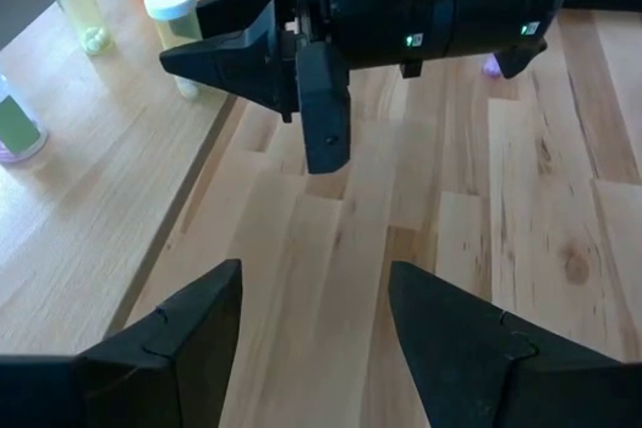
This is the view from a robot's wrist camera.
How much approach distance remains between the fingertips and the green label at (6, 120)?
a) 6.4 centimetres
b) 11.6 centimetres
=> b
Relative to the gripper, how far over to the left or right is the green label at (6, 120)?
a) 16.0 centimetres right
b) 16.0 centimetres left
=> b
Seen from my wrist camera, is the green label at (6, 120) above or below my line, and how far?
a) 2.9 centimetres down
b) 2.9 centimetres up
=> b
